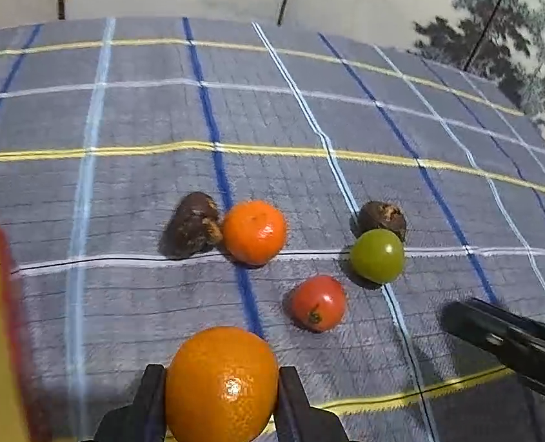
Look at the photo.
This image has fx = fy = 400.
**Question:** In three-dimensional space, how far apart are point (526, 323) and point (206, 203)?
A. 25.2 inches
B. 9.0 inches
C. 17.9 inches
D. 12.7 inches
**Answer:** B.

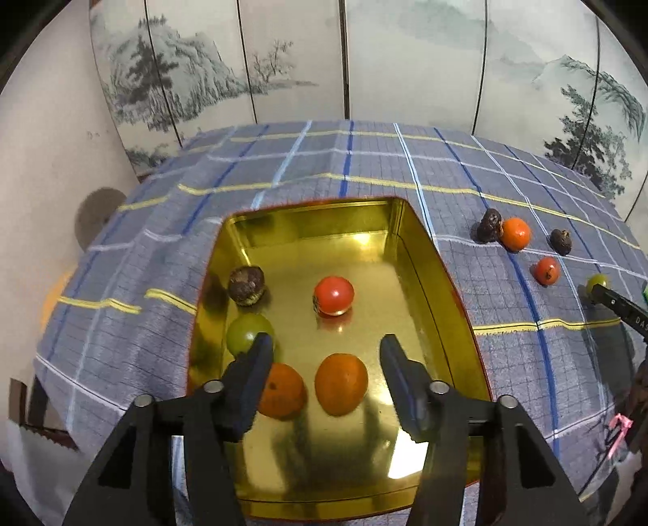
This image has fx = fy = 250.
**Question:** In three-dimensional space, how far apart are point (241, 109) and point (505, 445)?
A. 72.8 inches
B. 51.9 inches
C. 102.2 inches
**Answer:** B.

